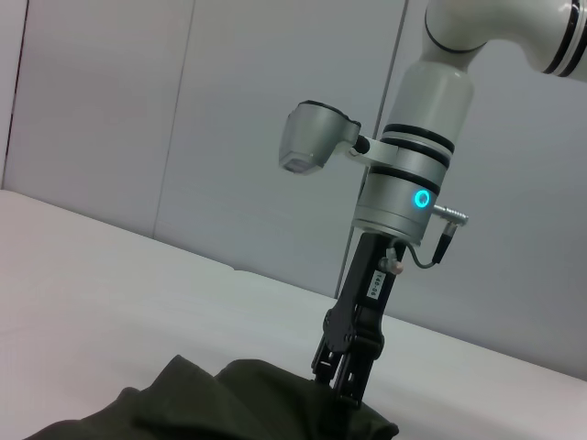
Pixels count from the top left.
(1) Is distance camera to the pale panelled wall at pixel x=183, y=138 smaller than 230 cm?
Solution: Yes
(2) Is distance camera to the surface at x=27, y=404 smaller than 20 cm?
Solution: No
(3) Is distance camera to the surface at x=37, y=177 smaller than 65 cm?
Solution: No
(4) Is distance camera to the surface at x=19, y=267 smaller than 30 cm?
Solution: No
